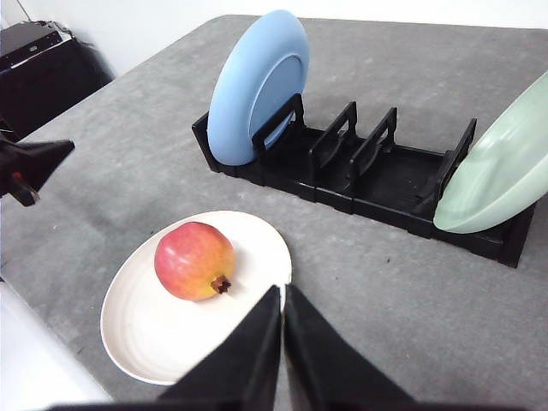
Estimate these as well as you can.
### I need to know which is nearer the camera, the point at [237, 201] or the point at [169, 295].
Going with the point at [169, 295].

### hey which is further back, the point at [456, 114] or the point at [387, 355]
The point at [456, 114] lies farther out.

### If I'm looking through this camera, how far away is the point at [364, 113] in millimeters?
Maybe 585 mm.

